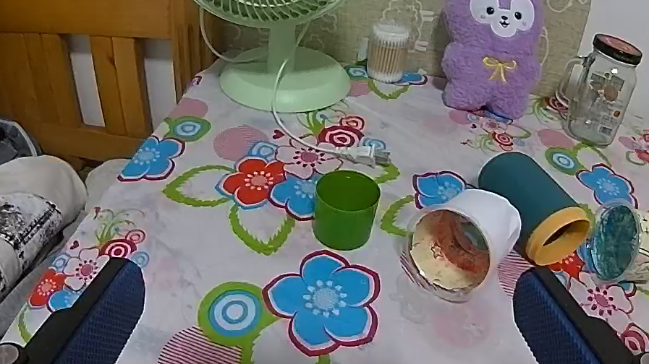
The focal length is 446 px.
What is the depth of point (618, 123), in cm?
49.5
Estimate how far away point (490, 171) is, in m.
0.392
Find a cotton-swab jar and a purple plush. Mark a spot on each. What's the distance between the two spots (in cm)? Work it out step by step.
Cotton-swab jar: at (388, 53), depth: about 60.0 cm
Purple plush: at (496, 36), depth: about 52.1 cm
Gap across the image: about 12.7 cm
Depth gap = 60.0 - 52.1 = 7.9 cm
Distance = sqrt(gap across the image^2 + depth gap^2) = sqrt(12.7^2 + 7.9^2) = 15.0 cm
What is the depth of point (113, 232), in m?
0.337
